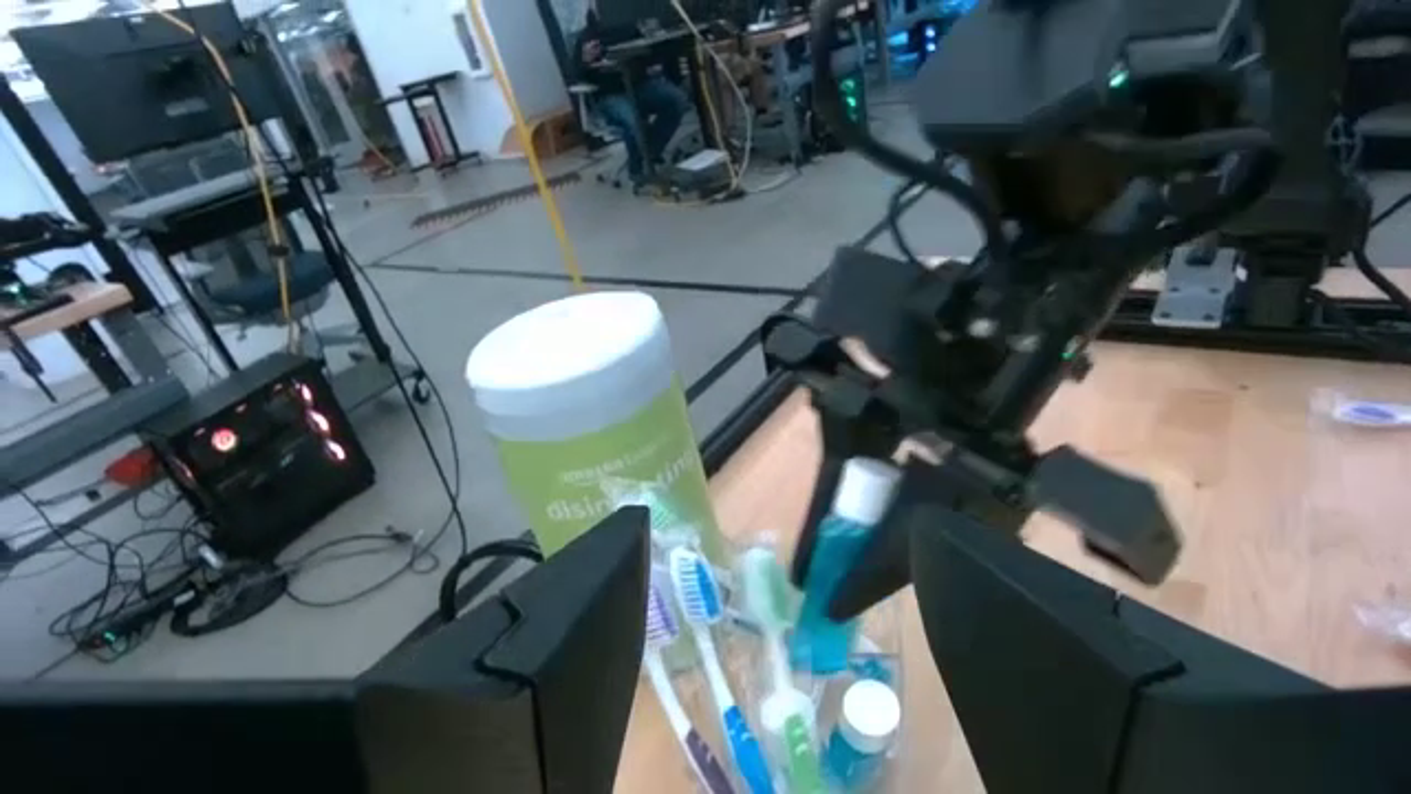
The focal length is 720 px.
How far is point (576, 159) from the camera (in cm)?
579.0
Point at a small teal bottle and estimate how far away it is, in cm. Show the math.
Pixel: (821, 640)
Edges: (812, 673), (871, 459)
Size in pixels = sqrt((871 - 812)**2 + (673 - 459)**2) = 222 px
True size ~ 9.1 cm
Depth = focal length * true size / size in pixels = 720 * 9.1 / 222 = 29.5 cm
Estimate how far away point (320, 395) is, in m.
2.357
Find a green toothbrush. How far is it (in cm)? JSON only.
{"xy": [785, 709], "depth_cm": 27.5}
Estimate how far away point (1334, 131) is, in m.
0.483
